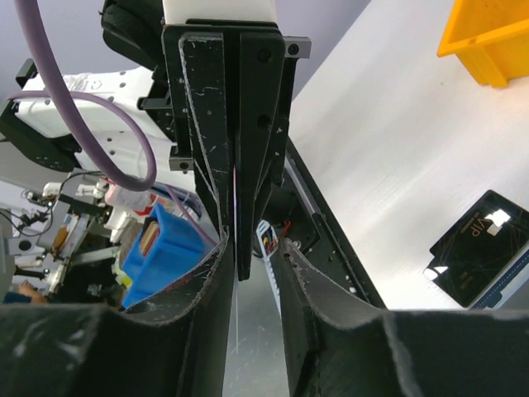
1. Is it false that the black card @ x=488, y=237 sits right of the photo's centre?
no
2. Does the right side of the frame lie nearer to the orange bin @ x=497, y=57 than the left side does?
yes
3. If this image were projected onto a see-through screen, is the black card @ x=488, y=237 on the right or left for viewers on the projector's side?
right
